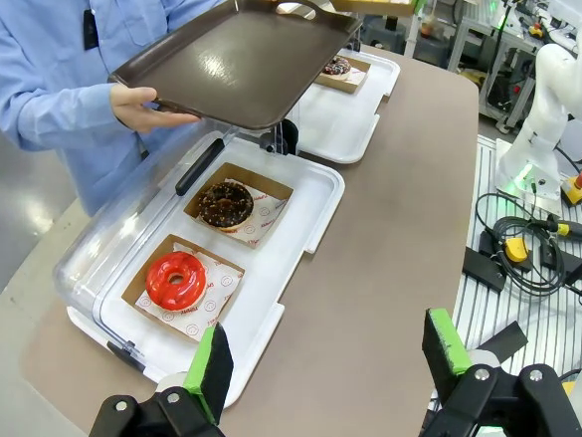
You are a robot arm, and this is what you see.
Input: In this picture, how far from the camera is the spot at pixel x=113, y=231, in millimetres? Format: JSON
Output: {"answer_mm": 373}
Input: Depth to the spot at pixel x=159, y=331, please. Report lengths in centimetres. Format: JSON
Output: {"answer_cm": 48.0}
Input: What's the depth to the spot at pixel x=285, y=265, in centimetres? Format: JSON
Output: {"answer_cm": 55.5}
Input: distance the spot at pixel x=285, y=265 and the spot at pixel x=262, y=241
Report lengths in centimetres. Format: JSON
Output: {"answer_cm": 5.6}
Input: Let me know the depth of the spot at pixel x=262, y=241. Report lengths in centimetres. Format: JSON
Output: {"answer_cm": 57.7}
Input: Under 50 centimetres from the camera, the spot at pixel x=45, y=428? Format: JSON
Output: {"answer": false}
